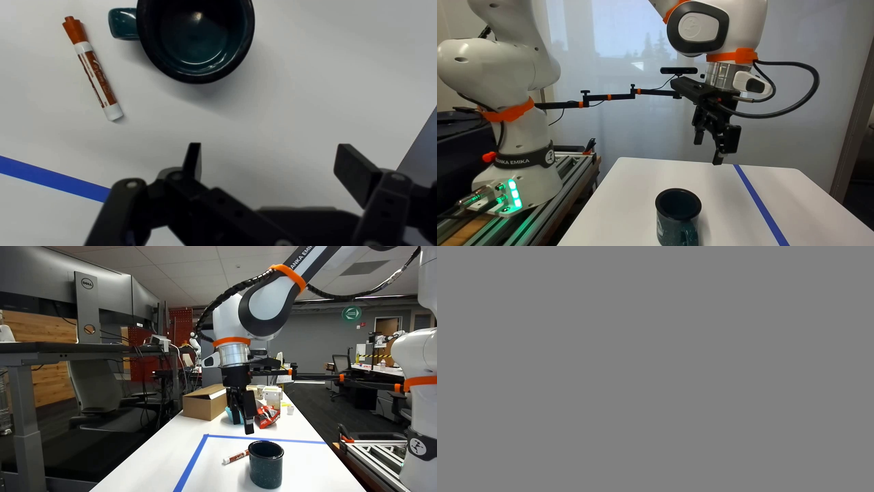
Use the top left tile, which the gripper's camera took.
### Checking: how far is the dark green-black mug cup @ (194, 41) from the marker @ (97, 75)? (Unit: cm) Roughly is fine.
12 centimetres.

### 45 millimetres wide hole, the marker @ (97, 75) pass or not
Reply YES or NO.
YES.

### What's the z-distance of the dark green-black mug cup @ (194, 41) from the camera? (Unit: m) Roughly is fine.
0.28 metres.

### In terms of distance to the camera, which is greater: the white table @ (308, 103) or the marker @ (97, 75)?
The white table.

